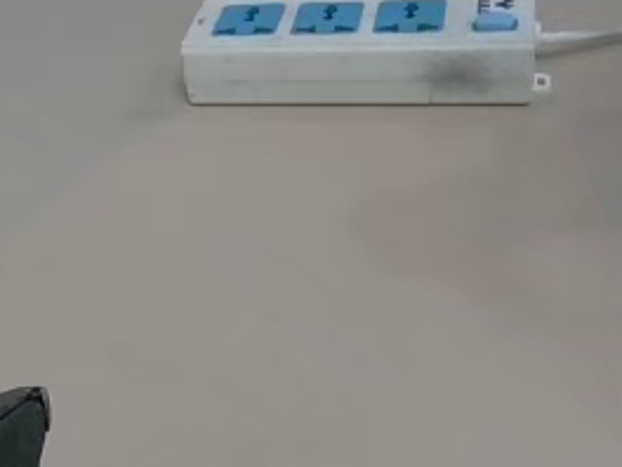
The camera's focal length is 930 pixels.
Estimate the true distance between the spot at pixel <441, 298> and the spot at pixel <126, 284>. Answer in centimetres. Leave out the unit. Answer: 12.9
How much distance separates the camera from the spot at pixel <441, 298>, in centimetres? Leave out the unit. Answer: 35.9
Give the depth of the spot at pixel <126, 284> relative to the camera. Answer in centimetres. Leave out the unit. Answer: 38.3
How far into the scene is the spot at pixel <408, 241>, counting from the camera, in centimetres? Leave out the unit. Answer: 38.8
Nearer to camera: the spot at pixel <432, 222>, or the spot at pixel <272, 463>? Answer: spot at pixel <272, 463>
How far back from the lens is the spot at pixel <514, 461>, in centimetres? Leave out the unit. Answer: 29.8
